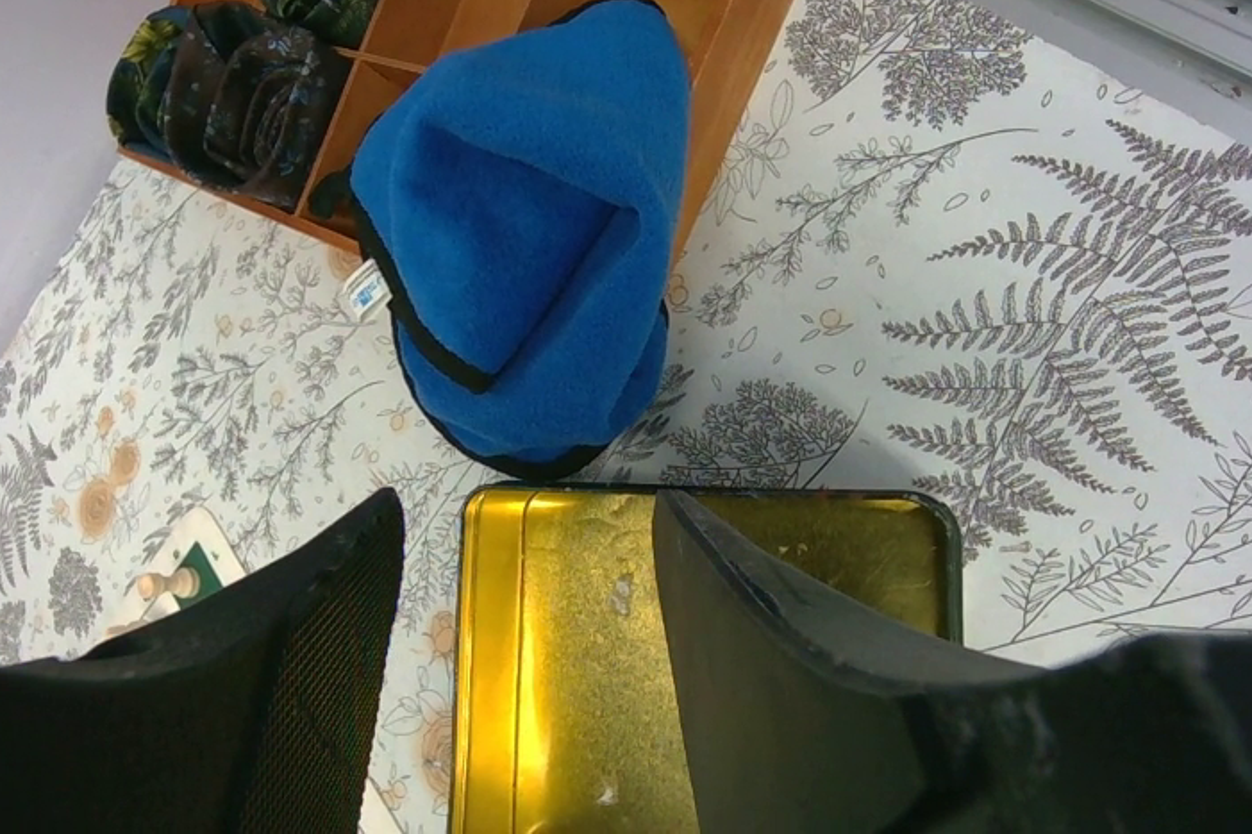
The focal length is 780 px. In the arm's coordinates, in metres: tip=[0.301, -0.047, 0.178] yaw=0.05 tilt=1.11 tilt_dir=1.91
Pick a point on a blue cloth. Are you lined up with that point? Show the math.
Blue cloth: at (529, 395)
Spot straight below the gripper: (757, 520)
Gap right in the image ~ -0.054 m
Gap up in the image ~ 0.041 m
Image right, in the arm's axes = (cos(yaw), sin(yaw)) = (cos(0.05), sin(0.05)) = (0.999, 0.050)
Image up, in the arm's axes = (-sin(yaw), cos(yaw)) = (-0.050, 0.999)
Move = gap right * image right + gap up * image up = -0.054 * (0.999, 0.050) + 0.041 * (-0.050, 0.999) = (-0.056, 0.038) m
Goal = tip + move = (0.301, -0.047) + (-0.056, 0.038) = (0.245, -0.009) m
Distance to move = sqrt((-0.056)**2 + 0.038**2) = 0.068 m
Lined up (within 0.02 m)? 0.068 >= 0.02, so no
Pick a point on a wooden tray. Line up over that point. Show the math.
Wooden tray: at (445, 13)
Spot straight below the gripper: (757, 520)
Gap right in the image ~ -0.140 m
Gap up in the image ~ 0.255 m
Image right, in the arm's axes = (cos(yaw), sin(yaw)) = (cos(0.05), sin(0.05)) = (0.999, 0.050)
Image up, in the arm's axes = (-sin(yaw), cos(yaw)) = (-0.050, 0.999)
Move = gap right * image right + gap up * image up = -0.140 * (0.999, 0.050) + 0.255 * (-0.050, 0.999) = (-0.153, 0.248) m
Goal = tip + move = (0.301, -0.047) + (-0.153, 0.248) = (0.148, 0.201) m
Distance to move = sqrt((-0.153)**2 + 0.248**2) = 0.291 m
Already lined up (within 0.02 m)? 0.291 >= 0.02, so no
